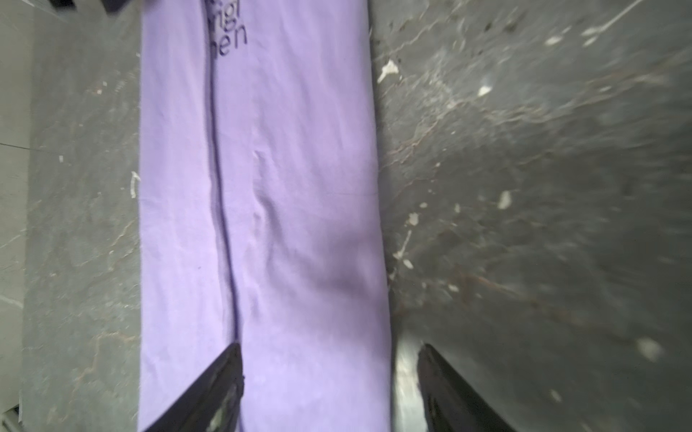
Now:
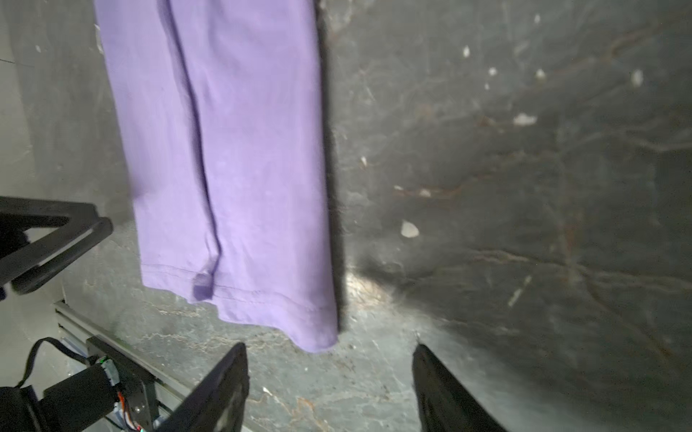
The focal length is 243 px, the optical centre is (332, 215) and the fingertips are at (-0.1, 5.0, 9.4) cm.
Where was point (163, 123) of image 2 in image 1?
[194, 302]
